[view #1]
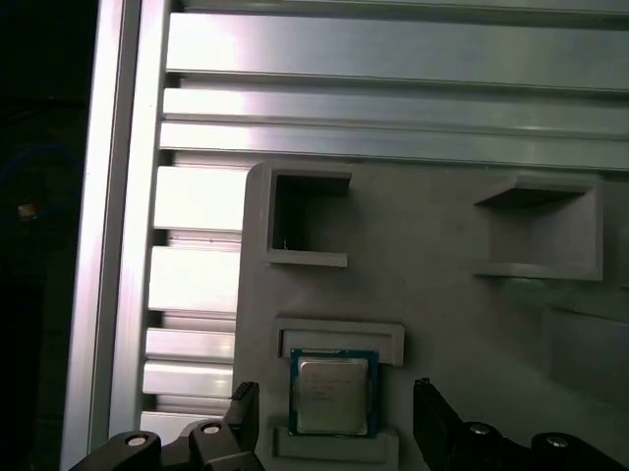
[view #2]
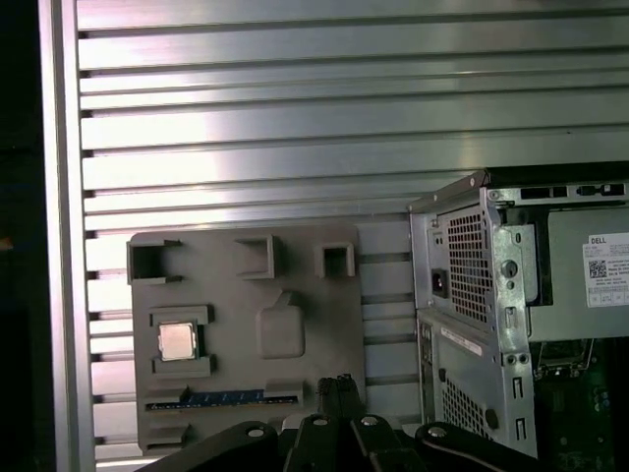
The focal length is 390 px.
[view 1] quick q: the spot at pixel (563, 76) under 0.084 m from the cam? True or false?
False.
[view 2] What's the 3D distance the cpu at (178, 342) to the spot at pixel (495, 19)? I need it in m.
0.450
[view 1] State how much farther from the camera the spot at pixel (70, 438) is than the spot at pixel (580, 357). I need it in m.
0.029
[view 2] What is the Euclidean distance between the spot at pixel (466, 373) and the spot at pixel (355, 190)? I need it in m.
0.199
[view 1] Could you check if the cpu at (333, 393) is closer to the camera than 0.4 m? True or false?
True.
